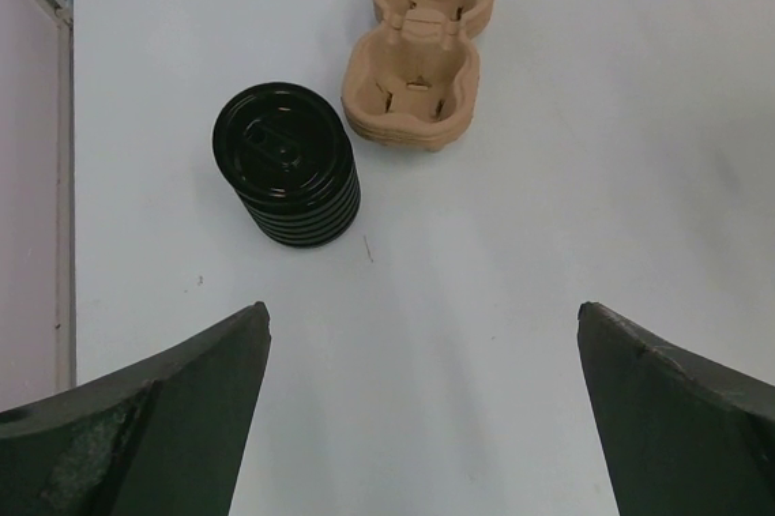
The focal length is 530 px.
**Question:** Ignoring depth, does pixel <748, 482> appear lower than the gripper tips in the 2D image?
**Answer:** Yes.

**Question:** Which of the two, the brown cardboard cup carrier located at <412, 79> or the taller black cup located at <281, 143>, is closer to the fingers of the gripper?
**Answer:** The taller black cup.

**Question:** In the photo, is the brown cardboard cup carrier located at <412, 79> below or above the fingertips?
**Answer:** Above.

